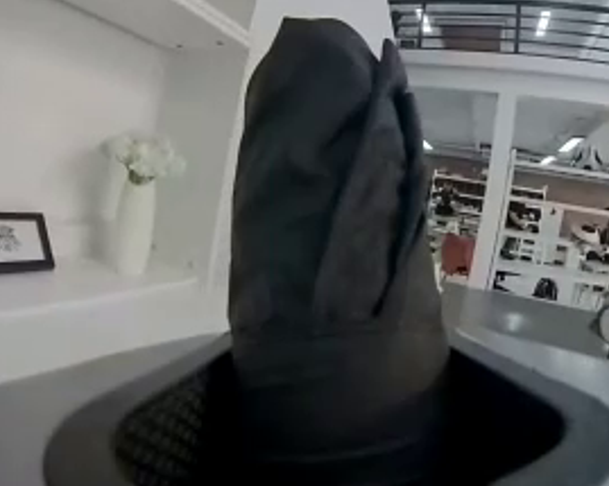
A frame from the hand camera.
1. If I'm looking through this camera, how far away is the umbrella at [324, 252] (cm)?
8.2cm
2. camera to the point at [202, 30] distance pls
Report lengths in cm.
56.3cm
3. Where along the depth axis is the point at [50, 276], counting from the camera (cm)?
54.0cm
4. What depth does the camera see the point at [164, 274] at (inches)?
27.0in
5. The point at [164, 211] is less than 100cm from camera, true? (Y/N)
Y
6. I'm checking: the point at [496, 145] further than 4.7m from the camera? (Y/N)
N
